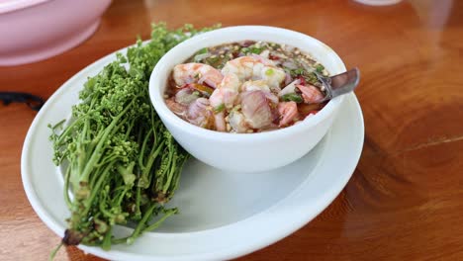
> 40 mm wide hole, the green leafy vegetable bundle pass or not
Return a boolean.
false
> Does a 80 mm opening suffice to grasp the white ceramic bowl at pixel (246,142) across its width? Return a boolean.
false
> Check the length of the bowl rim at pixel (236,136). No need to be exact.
roughly 126 mm
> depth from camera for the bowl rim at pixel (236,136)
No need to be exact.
roughly 405 mm
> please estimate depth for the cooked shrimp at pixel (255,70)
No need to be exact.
roughly 453 mm
